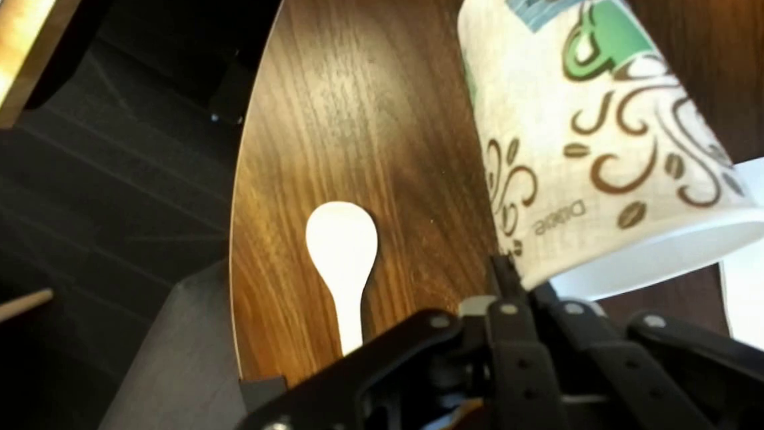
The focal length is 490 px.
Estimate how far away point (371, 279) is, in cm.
27.6
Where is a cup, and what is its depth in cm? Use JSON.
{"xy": [624, 208], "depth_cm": 12.5}
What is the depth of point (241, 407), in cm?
99.6
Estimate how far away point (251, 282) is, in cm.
27.5
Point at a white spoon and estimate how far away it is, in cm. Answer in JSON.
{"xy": [340, 225], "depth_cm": 25.9}
